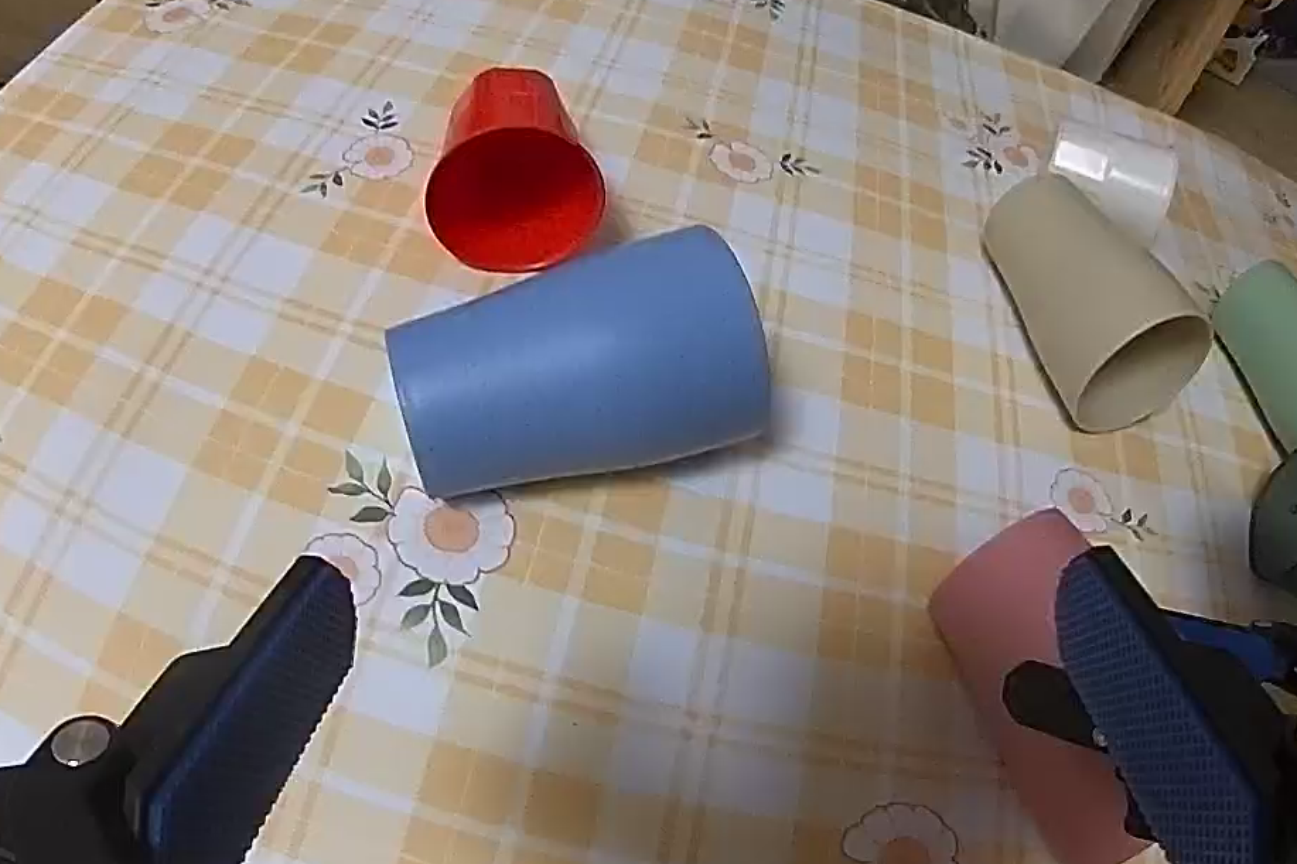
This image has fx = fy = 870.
Q1. With two side-by-side cameras at this spot, which would have the bigger pixel offset between views: the pink cup at column 992, row 608 or the red cup at column 512, row 201?
A: the pink cup B: the red cup
A1. A

Q2. Which of the pink cup at column 992, row 608 or the beige cup at column 1111, row 321 survives longer if the picture is cropped upward from its bottom?
A: the beige cup B: the pink cup
A2. A

Q3. Sweeping the beige cup at column 1111, row 321 farther from the blue cup at column 615, row 359: fingers go on which side of the beige cup at column 1111, row 321, right or left, in the camera view?
A: left B: right
A3. A

Q4. Which direction, right or left as seen in the image, should the pink cup at column 992, row 608 be nudged to get it closer to the blue cup at column 615, row 359?
A: left B: right
A4. A

Q5. Drawing a vertical divider line midway between the beige cup at column 1111, row 321 and the red cup at column 512, row 201, which side of it is the red cup at column 512, row 201 on, left or right?
A: left B: right
A5. A

Q6. If this photo were printed on thin paper and viewed from the back against a light, which side would the pink cup at column 992, row 608 be on, left or right?
A: left B: right
A6. A

